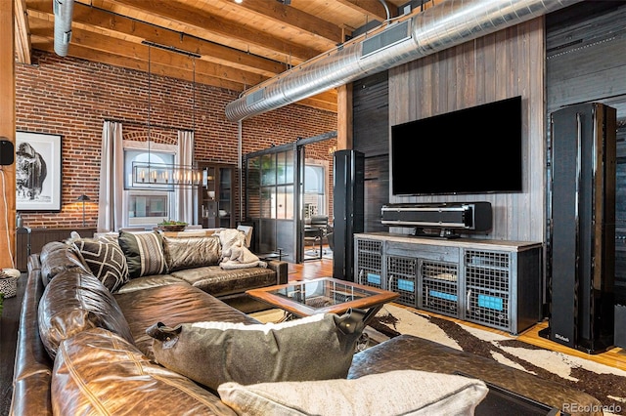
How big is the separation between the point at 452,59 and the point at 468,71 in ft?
0.85

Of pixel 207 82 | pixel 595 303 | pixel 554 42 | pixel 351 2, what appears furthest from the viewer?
pixel 207 82

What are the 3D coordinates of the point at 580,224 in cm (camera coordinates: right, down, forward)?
(198, 12, 275)

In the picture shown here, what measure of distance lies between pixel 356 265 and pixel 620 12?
336 centimetres

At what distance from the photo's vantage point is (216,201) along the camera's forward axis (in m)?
7.29

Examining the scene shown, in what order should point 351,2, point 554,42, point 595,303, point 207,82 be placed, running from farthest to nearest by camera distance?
point 207,82
point 351,2
point 554,42
point 595,303

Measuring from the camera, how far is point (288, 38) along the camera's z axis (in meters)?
5.55

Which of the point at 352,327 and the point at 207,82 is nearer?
the point at 352,327

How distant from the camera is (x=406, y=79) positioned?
4559mm

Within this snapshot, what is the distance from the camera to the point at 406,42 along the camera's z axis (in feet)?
11.8

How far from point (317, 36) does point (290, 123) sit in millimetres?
3494

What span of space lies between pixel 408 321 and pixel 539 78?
8.30 ft

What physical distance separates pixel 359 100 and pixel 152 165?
12.7ft

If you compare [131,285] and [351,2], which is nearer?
[131,285]

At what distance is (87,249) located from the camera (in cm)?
296

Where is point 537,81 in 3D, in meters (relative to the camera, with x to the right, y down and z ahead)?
(2.06, -1.16, 3.41)

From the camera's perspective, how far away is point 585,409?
4.02ft

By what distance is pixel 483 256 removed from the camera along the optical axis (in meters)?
3.29

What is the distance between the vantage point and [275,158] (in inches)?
288

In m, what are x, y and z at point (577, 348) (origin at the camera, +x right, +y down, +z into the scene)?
(1.94, 1.03, 2.72)

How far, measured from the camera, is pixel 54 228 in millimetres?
5754

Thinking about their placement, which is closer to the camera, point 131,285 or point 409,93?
point 131,285

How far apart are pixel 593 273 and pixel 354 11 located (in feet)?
12.7
